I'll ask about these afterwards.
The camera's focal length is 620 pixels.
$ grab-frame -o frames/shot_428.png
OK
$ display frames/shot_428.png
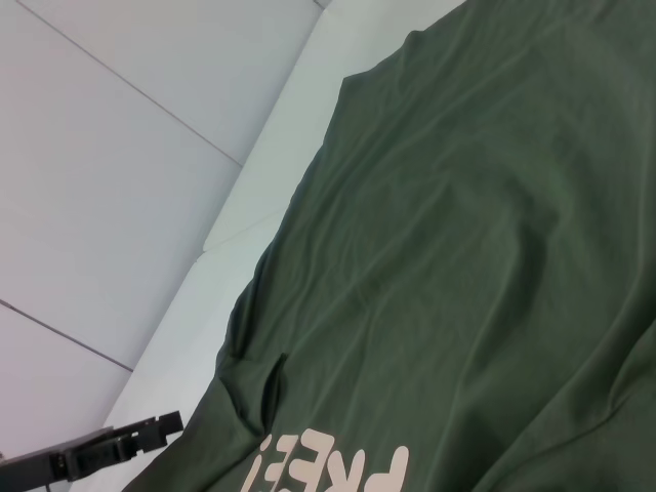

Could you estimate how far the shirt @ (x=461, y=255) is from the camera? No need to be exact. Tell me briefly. 390mm, roughly.
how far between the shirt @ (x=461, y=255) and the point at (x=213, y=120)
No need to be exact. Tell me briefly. 761mm or so.
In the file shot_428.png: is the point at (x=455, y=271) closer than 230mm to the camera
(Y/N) N
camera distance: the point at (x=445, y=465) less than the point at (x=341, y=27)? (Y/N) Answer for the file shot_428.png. Y
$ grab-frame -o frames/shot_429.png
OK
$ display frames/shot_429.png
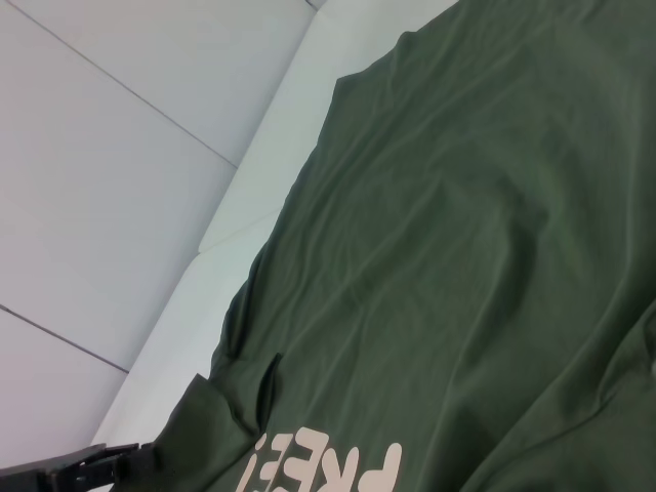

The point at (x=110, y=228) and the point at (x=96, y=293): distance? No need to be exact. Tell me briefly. Roughly 101mm.
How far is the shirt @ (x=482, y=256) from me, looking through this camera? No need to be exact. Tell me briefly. Roughly 366mm.
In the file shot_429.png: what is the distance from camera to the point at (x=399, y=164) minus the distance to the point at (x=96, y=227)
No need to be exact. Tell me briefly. Roughly -404mm.
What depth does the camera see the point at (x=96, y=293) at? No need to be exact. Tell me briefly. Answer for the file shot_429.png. The depth is 920mm.
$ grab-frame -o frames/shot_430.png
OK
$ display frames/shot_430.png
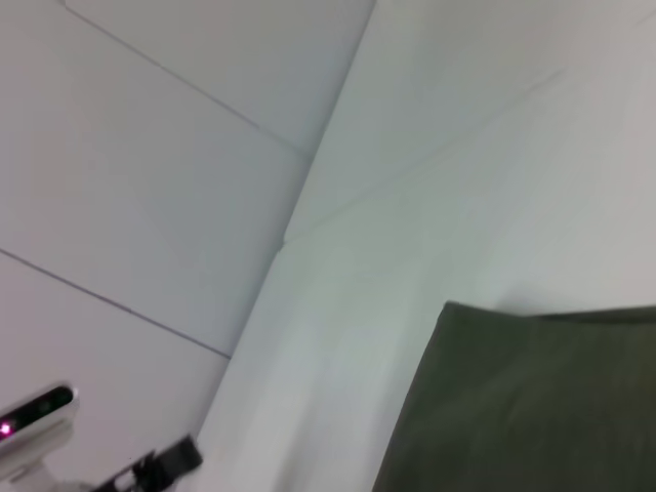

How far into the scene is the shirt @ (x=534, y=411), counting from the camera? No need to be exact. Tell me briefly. Close to 310mm.
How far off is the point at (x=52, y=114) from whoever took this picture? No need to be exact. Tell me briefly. Estimated at 943mm.
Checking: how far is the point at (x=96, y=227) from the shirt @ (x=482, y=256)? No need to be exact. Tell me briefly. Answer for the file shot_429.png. 719mm
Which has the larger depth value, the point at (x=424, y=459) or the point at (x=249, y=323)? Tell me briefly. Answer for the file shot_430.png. The point at (x=249, y=323) is deeper.
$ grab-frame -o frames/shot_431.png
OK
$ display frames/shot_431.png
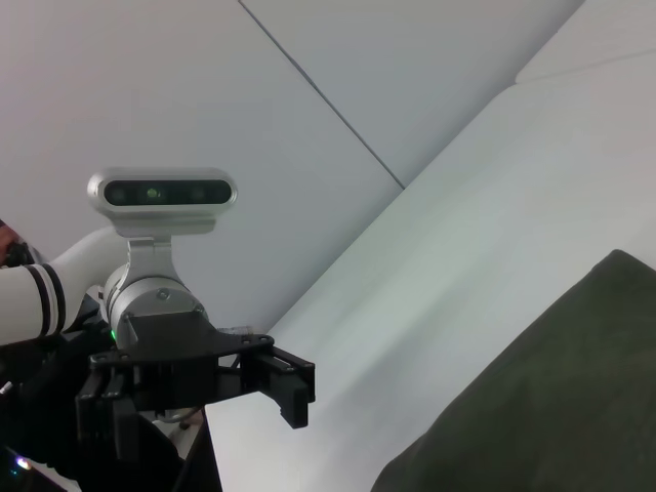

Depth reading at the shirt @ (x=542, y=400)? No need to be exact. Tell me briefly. 364mm or so.
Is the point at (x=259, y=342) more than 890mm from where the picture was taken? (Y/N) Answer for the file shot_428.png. N
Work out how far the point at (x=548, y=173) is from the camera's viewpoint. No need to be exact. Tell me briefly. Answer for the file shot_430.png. 467mm from the camera.
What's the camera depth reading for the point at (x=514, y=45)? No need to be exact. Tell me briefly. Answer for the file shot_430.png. It's about 623mm away.
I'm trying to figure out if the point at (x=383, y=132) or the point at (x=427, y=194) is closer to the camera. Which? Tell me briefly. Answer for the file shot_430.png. The closer one is the point at (x=427, y=194).
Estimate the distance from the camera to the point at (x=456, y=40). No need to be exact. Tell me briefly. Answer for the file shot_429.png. 577mm, roughly.
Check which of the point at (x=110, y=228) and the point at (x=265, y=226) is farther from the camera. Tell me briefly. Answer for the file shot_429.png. The point at (x=110, y=228) is more distant.
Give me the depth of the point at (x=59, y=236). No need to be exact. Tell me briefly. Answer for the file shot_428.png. I'd estimate 897mm.
